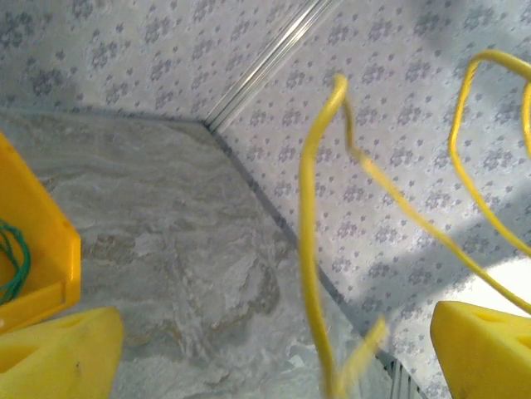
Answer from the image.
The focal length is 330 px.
In the gripper's forward direction, the gap from the tips to the orange bin @ 52,287 measures 149 mm.
In the left-right direction, the orange bin @ 52,287 is displaced from the claw by 192 mm to the left.
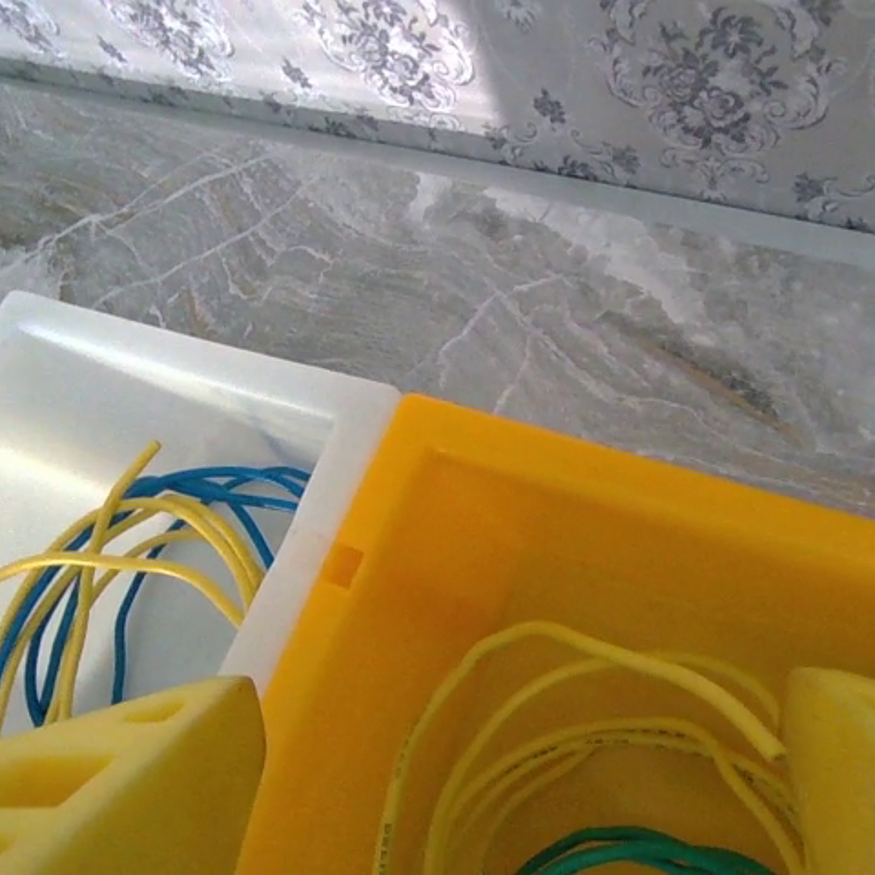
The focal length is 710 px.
In the gripper's forward direction, the gap from the tips to the white tray @ 64,391 measures 99 mm.
In the left-right direction, the white tray @ 64,391 is displaced from the claw by 115 mm to the left.
